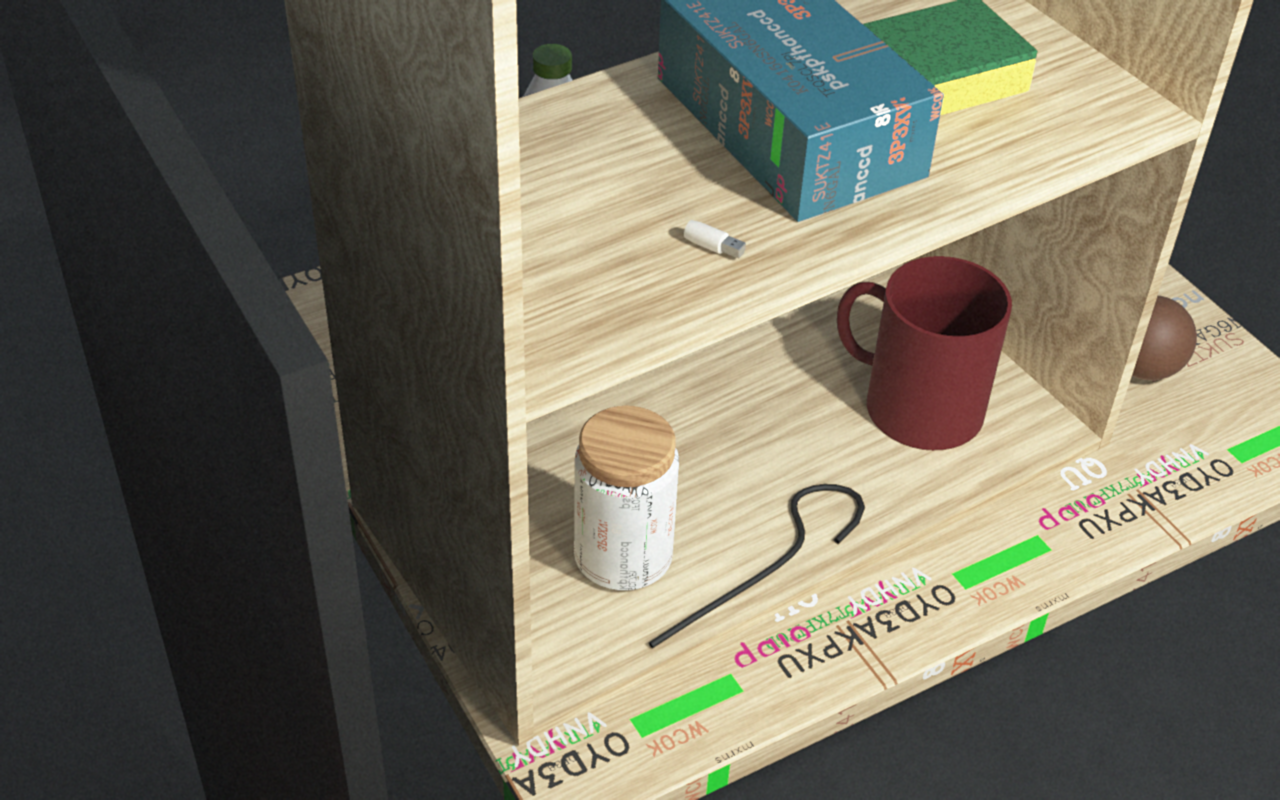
Operator: Tell me how far into the scene the box near (801, 97) sits, measured from the camera.
1: 98 centimeters
2: 46 centimeters
Robot: 1
Operator: I want to know how far the plug near (714, 239) is from the camera.
1: 62 centimeters
2: 97 centimeters
Robot: 2
Operator: Estimate the real-world distance between the spot at (1213, 362) and the box near (801, 97).
1: 108 centimeters
2: 55 centimeters
Robot: 2
Operator: Please report the distance between the lens and the spot at (559, 135).
1: 469 centimeters
2: 222 centimeters
3: 50 centimeters
4: 105 centimeters
Robot: 4
Operator: Estimate the camera's range to the jar near (625, 497).
1: 78 centimeters
2: 109 centimeters
3: 55 centimeters
Robot: 2
Operator: What's the distance from my viewpoint to the spot at (662, 374)?
1: 132 centimeters
2: 37 centimeters
3: 87 centimeters
4: 57 centimeters
Robot: 1
Operator: 70 centimeters — is the spot at (1213, 362) closer than that to the camera?
1: Yes
2: No
Robot: 2
Operator: Between the jar near (625, 497) and the spot at (953, 331), what's the distance?
1: 34 centimeters
2: 70 centimeters
Robot: 1
